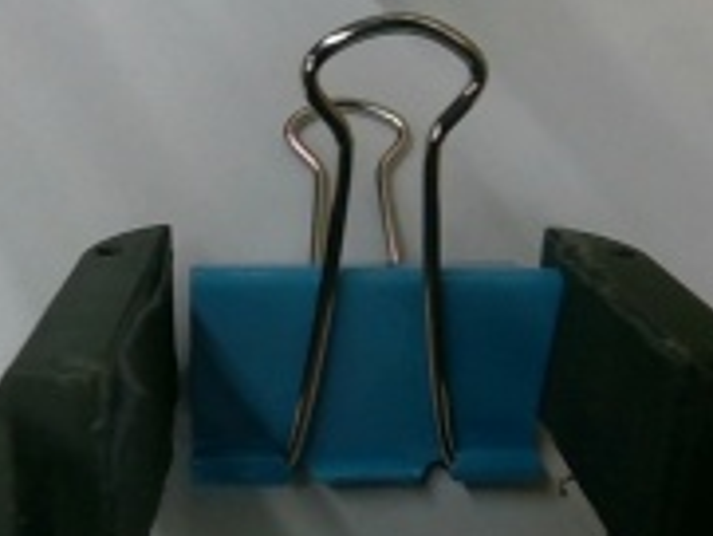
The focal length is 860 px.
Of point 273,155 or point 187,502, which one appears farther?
point 273,155

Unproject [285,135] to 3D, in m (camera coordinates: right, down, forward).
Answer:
(-0.011, -0.019, 0.124)

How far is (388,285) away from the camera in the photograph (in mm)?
84

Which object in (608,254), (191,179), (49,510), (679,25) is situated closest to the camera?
(49,510)

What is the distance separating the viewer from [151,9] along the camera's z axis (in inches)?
5.10

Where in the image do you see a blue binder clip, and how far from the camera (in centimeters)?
(242,364), 8.5 centimeters

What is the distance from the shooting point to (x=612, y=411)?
0.078m

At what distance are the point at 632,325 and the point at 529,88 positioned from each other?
66mm

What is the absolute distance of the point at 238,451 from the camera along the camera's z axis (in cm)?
9.1

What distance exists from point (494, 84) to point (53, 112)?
66mm

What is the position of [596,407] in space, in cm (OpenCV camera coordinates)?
(2.2, 1.3, 8.0)

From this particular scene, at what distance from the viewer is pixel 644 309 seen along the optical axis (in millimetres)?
77

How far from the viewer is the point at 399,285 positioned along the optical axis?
84mm

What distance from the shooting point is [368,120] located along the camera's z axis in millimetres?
127

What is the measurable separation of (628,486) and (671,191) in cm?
6.6

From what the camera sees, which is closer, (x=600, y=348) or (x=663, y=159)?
(x=600, y=348)

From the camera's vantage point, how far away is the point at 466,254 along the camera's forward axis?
121 mm
